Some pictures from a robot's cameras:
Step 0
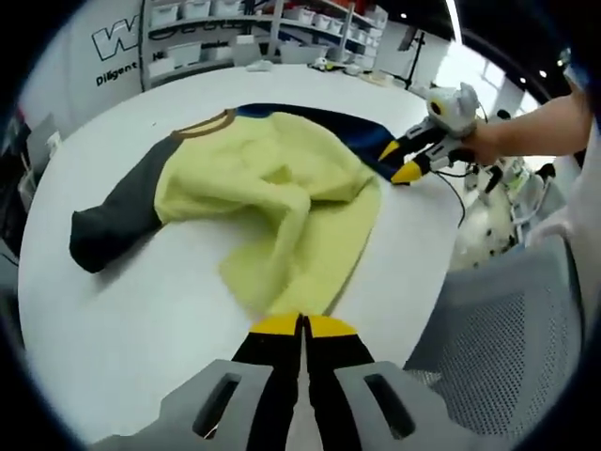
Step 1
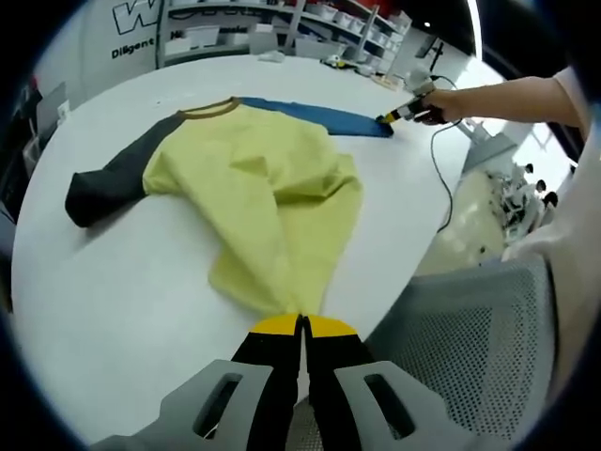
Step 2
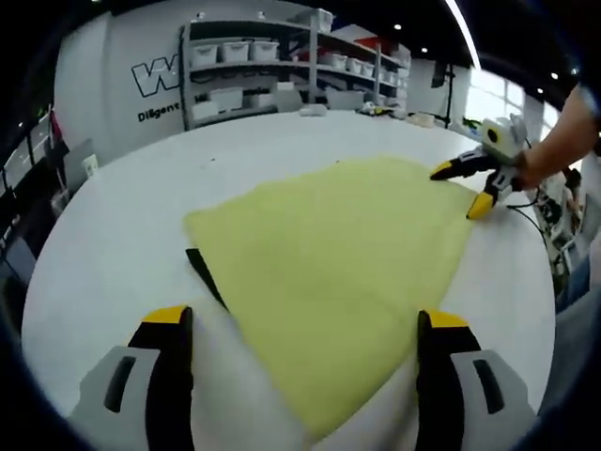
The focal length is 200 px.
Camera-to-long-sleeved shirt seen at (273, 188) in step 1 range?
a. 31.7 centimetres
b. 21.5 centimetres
b.
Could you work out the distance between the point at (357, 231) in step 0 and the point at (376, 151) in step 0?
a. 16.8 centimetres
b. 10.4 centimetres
a.
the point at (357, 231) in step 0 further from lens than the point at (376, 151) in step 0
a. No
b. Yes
a.
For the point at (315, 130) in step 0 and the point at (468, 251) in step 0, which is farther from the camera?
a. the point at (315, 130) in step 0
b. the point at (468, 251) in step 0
b.
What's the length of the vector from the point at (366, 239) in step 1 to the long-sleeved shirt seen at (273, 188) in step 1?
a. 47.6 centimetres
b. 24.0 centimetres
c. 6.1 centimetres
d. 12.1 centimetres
d.
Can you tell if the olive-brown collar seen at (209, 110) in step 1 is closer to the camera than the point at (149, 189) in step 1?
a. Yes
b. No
b.
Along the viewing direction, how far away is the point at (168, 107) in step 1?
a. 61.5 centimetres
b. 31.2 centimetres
b.
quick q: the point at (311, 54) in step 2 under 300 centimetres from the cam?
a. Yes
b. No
a.
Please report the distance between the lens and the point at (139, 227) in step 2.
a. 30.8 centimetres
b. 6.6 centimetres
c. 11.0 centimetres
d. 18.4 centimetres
d.
